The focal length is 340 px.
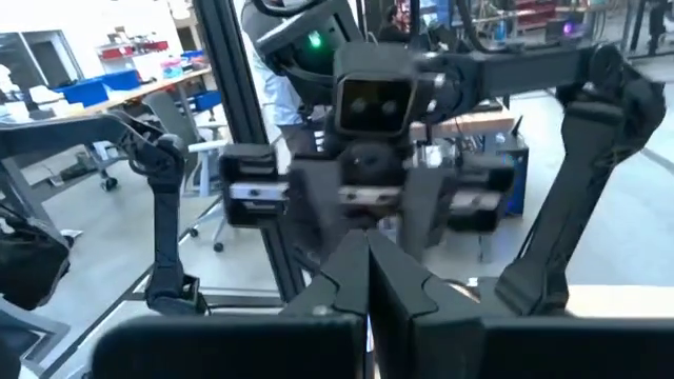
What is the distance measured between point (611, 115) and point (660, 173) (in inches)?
116.05

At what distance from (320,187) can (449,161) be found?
0.256 feet

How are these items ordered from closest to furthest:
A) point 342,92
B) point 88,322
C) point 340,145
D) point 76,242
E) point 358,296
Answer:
point 358,296 < point 342,92 < point 340,145 < point 88,322 < point 76,242

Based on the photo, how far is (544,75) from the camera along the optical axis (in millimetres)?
324

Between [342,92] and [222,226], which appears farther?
[222,226]

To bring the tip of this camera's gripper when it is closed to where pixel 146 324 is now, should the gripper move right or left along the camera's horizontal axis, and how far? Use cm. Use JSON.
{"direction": "left", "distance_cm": 3.0}

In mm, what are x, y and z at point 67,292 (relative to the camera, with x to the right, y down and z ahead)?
(-1826, 719, 2315)

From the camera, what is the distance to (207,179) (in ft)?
7.56

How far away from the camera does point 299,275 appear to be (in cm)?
52.2

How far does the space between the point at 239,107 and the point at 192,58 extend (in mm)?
5379

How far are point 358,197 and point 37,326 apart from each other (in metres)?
1.56

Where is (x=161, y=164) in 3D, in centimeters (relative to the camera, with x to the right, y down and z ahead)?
(-26.4, -3.4, 51.8)

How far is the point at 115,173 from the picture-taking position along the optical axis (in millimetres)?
4251

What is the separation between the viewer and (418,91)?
0.19 meters

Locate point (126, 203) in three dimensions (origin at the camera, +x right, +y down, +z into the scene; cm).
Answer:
(-217.0, 17.5, 354.0)

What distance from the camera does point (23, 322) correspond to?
1.18 meters

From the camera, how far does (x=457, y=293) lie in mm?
66

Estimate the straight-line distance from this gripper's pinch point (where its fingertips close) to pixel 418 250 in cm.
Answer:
7.2

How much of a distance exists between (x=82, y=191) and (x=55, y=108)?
153.9cm

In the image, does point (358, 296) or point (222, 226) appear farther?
point (222, 226)

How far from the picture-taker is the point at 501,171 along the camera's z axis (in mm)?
208

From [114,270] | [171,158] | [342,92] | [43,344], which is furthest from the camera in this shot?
[114,270]

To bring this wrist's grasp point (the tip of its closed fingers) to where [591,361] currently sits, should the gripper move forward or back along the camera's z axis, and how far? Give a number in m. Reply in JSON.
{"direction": "back", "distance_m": 0.075}

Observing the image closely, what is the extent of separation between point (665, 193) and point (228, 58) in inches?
116.48

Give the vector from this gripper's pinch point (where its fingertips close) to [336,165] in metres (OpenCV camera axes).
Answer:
(-0.010, -0.031, 0.085)

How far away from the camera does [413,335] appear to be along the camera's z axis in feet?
0.20
